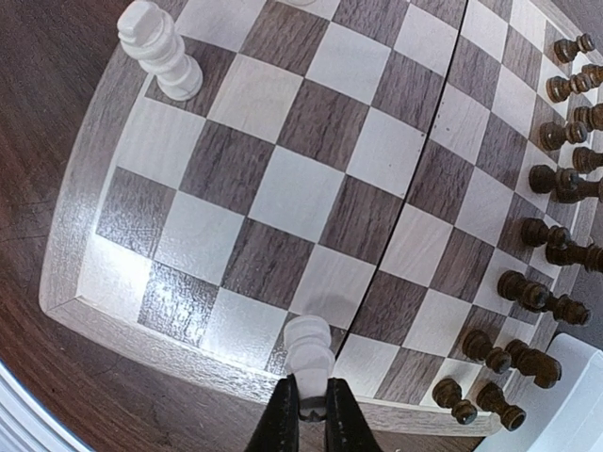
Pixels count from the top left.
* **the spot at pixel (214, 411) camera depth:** 15.6 centimeters.
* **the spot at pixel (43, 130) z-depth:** 12.8 centimeters.
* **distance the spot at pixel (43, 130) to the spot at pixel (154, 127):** 8.3 centimeters.
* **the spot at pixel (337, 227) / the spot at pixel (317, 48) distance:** 7.6 centimeters.
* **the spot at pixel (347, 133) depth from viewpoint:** 12.5 centimeters.
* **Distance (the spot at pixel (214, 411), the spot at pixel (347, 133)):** 16.2 centimeters.
